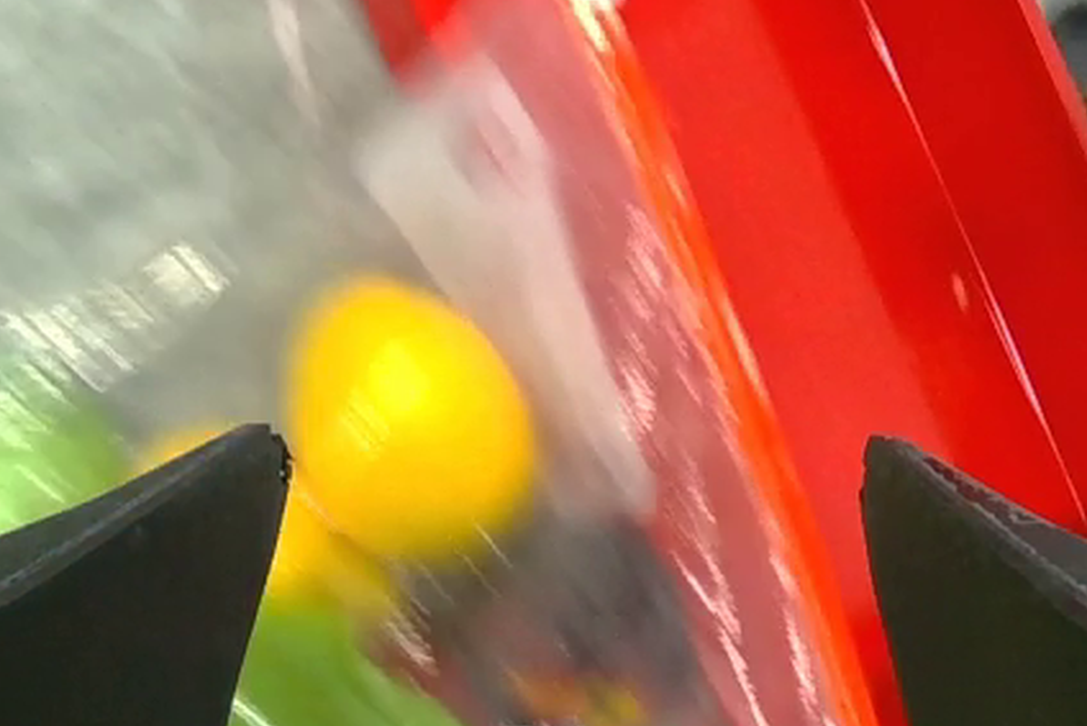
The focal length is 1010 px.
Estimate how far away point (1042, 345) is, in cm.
48.5
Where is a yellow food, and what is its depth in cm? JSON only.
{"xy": [414, 432], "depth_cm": 26.8}
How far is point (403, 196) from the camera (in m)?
0.313
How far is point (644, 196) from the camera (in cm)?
24.9
